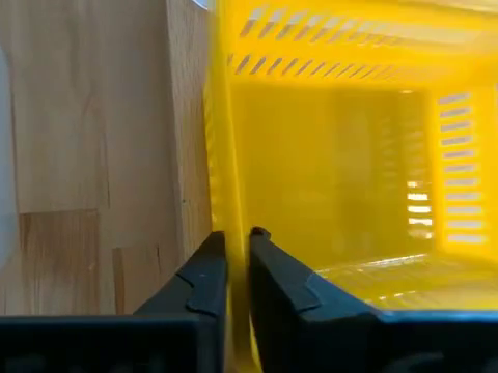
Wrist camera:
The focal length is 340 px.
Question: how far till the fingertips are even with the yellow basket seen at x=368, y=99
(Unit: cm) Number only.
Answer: 13.3

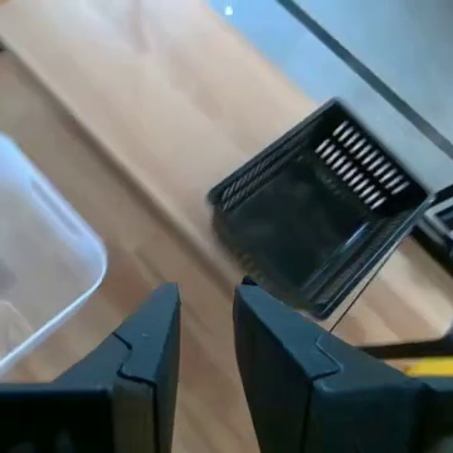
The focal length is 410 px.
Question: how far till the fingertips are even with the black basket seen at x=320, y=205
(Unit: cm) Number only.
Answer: 25.0

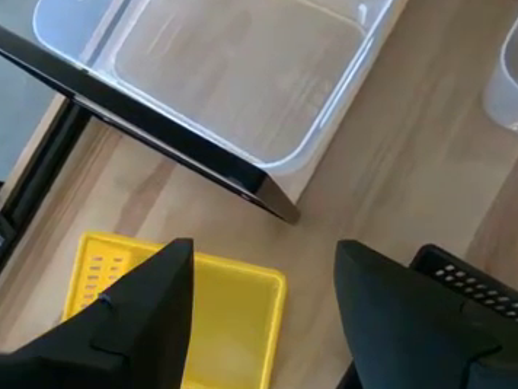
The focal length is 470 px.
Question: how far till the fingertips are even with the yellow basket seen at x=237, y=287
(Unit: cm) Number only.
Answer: 22.4

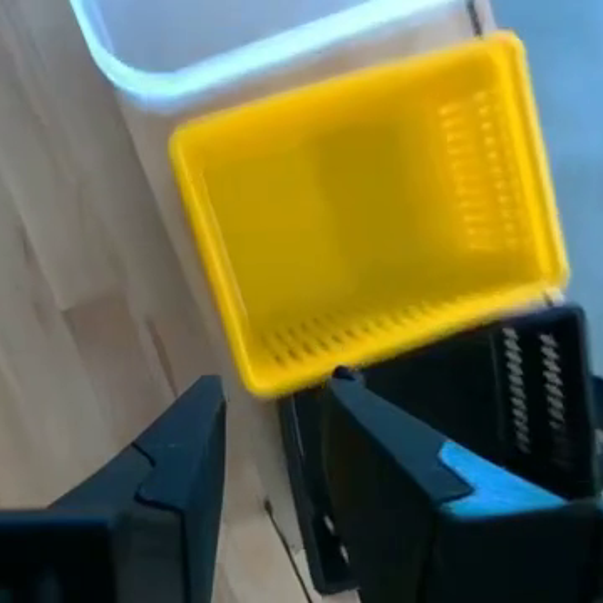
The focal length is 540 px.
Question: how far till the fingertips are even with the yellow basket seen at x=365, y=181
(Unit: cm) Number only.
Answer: 22.1

